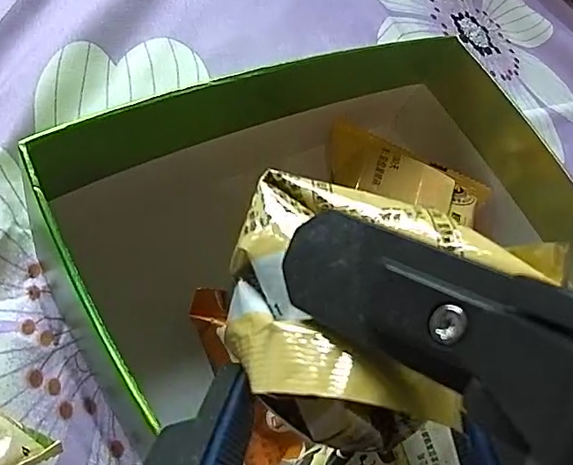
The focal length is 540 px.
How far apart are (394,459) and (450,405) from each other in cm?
7.8

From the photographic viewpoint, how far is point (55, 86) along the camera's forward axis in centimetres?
23.1

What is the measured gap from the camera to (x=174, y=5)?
284 mm

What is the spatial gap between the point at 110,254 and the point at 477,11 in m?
0.383

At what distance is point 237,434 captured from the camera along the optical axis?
0.095 metres

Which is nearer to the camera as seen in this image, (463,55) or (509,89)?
(463,55)

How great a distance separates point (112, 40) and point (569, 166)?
0.329 meters

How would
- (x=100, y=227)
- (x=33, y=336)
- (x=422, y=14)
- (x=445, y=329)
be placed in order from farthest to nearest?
1. (x=422, y=14)
2. (x=100, y=227)
3. (x=33, y=336)
4. (x=445, y=329)

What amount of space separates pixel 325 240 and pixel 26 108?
19.0 centimetres

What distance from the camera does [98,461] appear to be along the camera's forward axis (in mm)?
172

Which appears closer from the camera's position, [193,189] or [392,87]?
[193,189]

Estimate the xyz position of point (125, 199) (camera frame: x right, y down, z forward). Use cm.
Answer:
(-6.5, -1.3, 21.0)

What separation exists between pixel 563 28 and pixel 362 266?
1.667 ft

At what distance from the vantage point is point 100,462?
0.172 m

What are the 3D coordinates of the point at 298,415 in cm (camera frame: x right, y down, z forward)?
(0.2, 3.7, 10.7)

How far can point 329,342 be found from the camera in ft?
0.305

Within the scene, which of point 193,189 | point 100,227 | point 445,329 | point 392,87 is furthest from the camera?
point 392,87

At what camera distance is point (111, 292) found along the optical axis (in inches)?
7.93

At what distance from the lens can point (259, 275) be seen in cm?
10.7

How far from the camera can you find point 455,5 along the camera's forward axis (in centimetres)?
41.2

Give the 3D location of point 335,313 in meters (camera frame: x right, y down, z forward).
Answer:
(0.008, 0.013, 0.086)

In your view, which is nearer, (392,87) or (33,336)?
(33,336)

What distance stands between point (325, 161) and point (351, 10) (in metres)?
0.137
